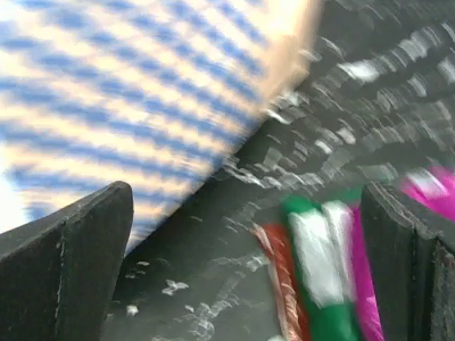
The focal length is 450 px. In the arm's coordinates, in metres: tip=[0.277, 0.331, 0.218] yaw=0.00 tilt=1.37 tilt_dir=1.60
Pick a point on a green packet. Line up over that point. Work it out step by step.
Green packet: at (317, 229)
Spot straight below the gripper: (284, 287)
Gap right in the picture ≈ 0.026 m
Gap up in the picture ≈ 0.032 m
Picture right, in the arm's axes = (cos(yaw), sin(yaw)) = (cos(0.00), sin(0.00)) = (1.000, 0.000)
Picture up, in the arm's axes = (-sin(yaw), cos(yaw)) = (0.000, 1.000)
Move = gap right × picture right + gap up × picture up = 0.026 × (1.000, 0.000) + 0.032 × (0.000, 1.000) = (0.026, 0.032) m
New position = tip + move = (0.277, 0.331) + (0.026, 0.032) = (0.303, 0.363) m
Distance to move = √(0.026² + 0.032²) = 0.041 m
Already lined up (within 0.02 m)? 0.041 ≥ 0.02, so no
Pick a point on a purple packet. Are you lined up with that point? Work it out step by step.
Purple packet: at (365, 300)
Spot straight below the gripper: (284, 287)
Gap right in the picture ≈ 0.050 m
Gap up in the picture ≈ -0.017 m
Picture right, in the arm's axes = (cos(yaw), sin(yaw)) = (cos(0.00), sin(0.00)) = (1.000, 0.000)
Picture up, in the arm's axes = (-sin(yaw), cos(yaw)) = (0.000, 1.000)
Move = gap right × picture right + gap up × picture up = 0.050 × (1.000, 0.000) + (-0.017) × (0.000, 1.000) = (0.050, -0.017) m
New position = tip + move = (0.277, 0.331) + (0.050, -0.017) = (0.327, 0.314) m
Distance to move = √(0.050² + (-0.017)²) = 0.053 m
Lined up (within 0.02 m)? 0.053 ≥ 0.02, so no
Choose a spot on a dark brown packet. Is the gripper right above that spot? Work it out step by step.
Dark brown packet: at (272, 236)
Spot straight below the gripper: (284, 287)
Gap right in the picture ≈ -0.008 m
Gap up in the picture ≈ 0.039 m
Picture right, in the arm's axes = (cos(yaw), sin(yaw)) = (cos(0.00), sin(0.00)) = (1.000, 0.000)
Picture up, in the arm's axes = (-sin(yaw), cos(yaw)) = (0.000, 1.000)
Move = gap right × picture right + gap up × picture up = -0.008 × (1.000, 0.000) + 0.039 × (0.000, 1.000) = (-0.008, 0.039) m
New position = tip + move = (0.277, 0.331) + (-0.008, 0.039) = (0.269, 0.370) m
Distance to move = √((-0.008)² + 0.039²) = 0.040 m
Lined up (within 0.02 m)? 0.040 ≥ 0.02, so no
